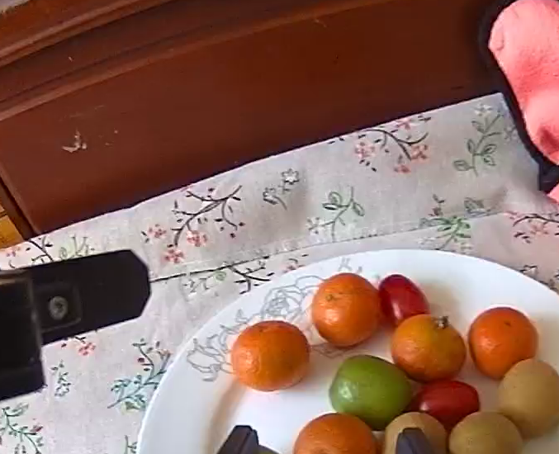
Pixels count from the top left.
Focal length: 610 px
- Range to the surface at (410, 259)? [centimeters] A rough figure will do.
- around 30 cm
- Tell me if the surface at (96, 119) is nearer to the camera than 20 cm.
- no
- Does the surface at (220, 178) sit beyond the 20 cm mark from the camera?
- yes
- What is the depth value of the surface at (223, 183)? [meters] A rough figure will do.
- around 0.34 m
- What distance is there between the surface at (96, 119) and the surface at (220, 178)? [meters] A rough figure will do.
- around 0.08 m
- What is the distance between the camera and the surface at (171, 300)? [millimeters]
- around 342 mm
